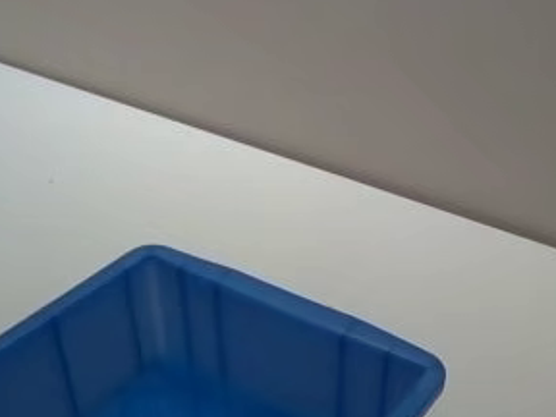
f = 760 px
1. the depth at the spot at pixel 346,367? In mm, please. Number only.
354
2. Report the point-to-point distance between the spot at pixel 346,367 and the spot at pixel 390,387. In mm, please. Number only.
24
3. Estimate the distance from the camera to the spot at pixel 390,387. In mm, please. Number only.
342
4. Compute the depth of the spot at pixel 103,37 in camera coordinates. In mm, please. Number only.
734
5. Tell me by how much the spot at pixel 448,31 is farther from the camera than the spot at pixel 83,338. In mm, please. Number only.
145
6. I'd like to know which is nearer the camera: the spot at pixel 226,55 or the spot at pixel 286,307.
spot at pixel 286,307
